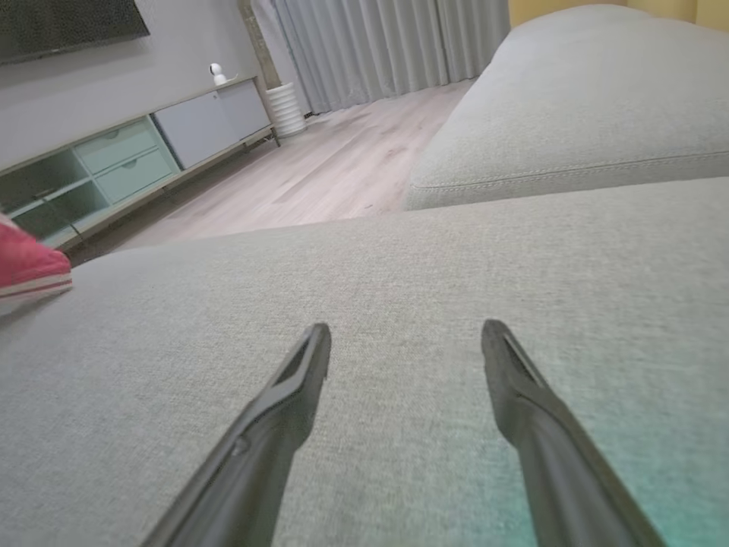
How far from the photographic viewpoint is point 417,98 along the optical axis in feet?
10.145

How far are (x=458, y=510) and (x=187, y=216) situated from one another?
86.41 inches

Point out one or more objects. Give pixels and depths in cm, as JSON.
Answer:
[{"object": "low cabinet", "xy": [120, 160], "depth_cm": 197.9}]

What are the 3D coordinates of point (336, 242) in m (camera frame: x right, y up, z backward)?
(-0.020, 0.023, -0.288)

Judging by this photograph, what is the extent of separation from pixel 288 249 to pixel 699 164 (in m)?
0.392

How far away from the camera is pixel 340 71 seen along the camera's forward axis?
11.903 feet

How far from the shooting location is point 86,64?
2167 mm

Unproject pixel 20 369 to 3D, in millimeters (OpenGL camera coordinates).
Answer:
(-237, -66, -267)

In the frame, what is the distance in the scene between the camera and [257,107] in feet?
9.240

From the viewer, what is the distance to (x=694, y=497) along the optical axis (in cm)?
7.8

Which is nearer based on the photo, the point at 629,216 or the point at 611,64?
the point at 629,216

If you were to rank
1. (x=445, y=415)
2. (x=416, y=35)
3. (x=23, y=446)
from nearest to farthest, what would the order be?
(x=445, y=415), (x=23, y=446), (x=416, y=35)

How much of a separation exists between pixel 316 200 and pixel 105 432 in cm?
152.9

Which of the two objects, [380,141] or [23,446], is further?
[380,141]

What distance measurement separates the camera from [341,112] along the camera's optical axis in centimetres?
359.7

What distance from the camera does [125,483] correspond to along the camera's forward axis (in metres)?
0.145

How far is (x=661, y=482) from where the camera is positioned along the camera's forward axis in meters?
0.084

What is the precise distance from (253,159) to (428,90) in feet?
5.217
